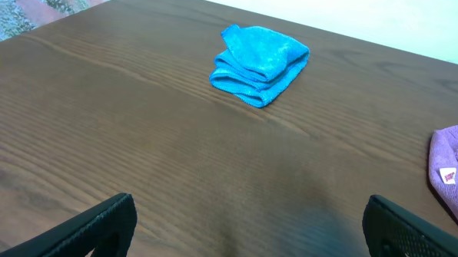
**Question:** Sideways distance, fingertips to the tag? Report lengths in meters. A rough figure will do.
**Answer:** Right by 0.23 m

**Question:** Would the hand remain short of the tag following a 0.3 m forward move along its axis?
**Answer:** No

